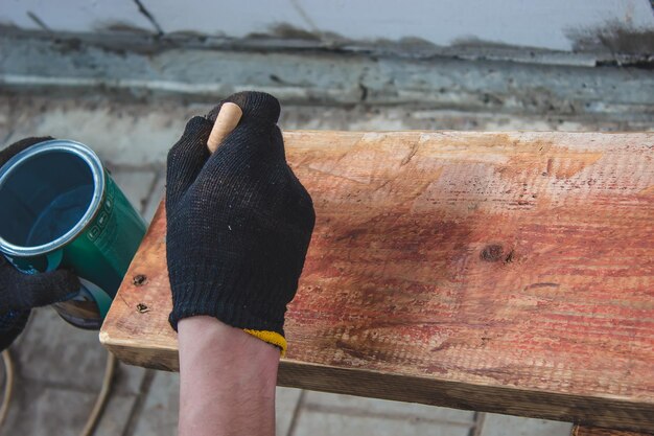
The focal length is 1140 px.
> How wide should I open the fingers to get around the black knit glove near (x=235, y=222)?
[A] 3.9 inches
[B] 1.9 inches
A
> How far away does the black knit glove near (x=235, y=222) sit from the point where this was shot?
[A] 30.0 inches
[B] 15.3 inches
A
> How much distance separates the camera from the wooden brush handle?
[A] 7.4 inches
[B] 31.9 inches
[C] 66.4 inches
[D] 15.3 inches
B
